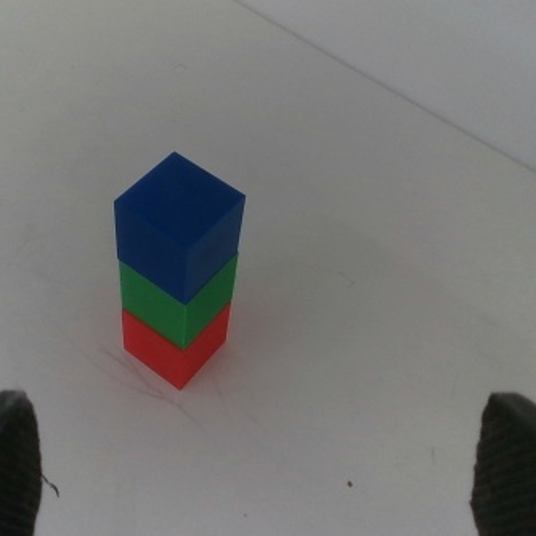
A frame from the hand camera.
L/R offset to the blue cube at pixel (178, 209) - left 29 mm
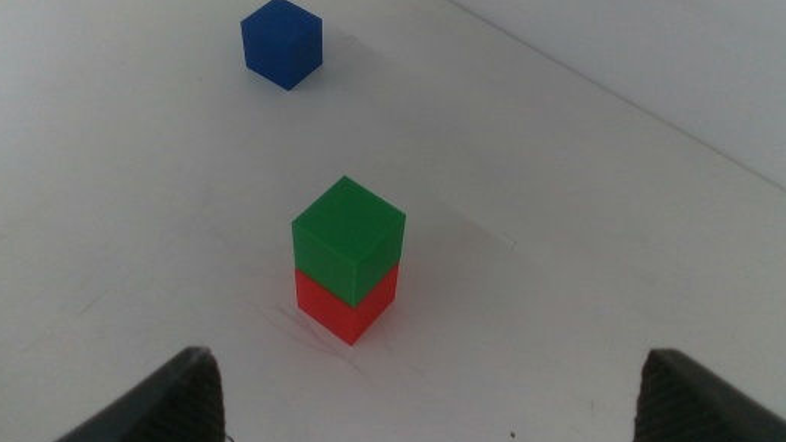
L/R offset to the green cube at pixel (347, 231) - left 35 mm
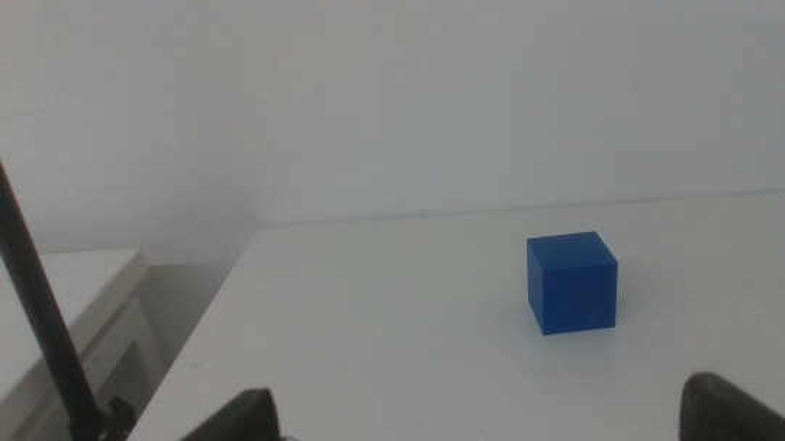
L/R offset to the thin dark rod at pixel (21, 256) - left 280 mm
